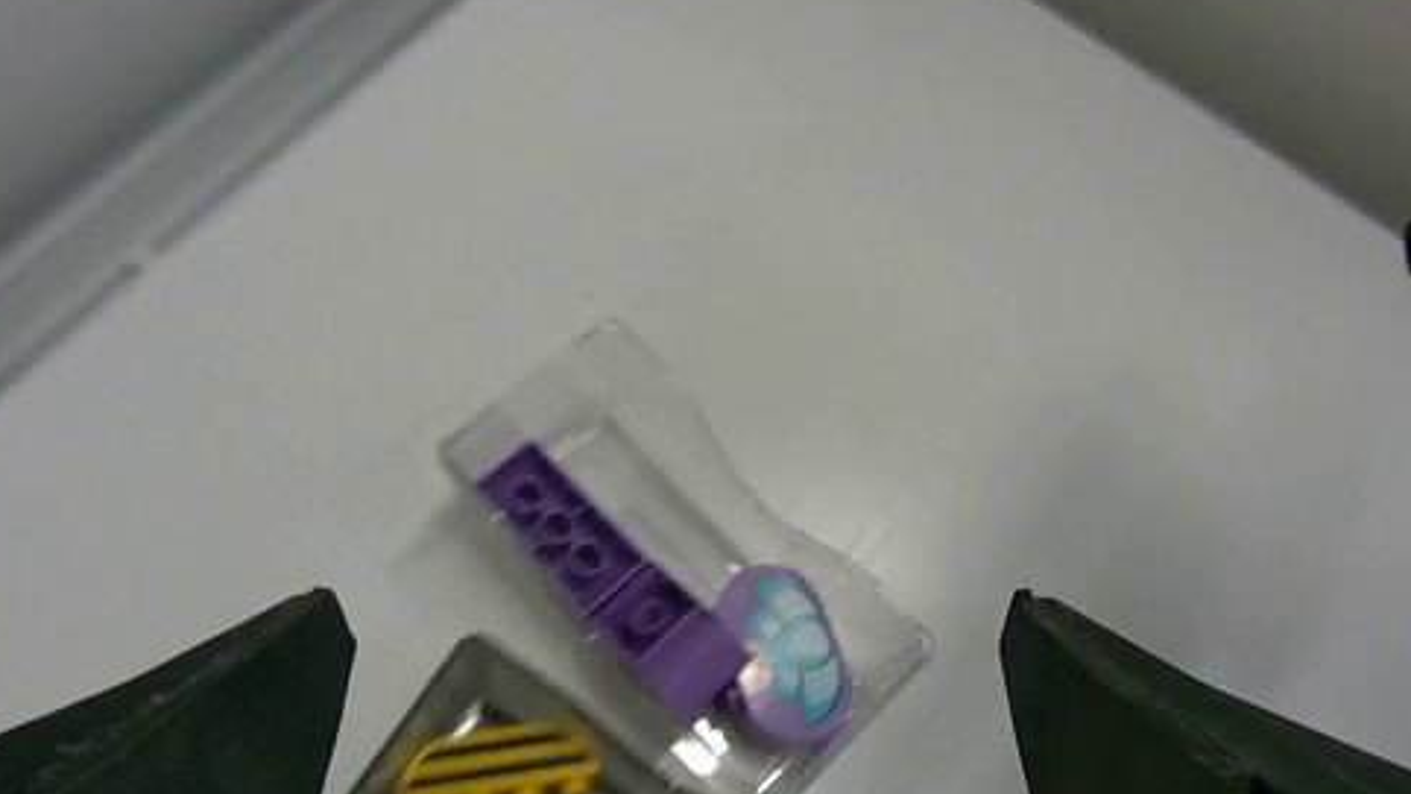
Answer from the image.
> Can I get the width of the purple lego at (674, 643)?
0.028 m, roughly.
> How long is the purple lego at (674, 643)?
Maybe 0.115 m.
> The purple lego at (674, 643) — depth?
The depth is 0.382 m.
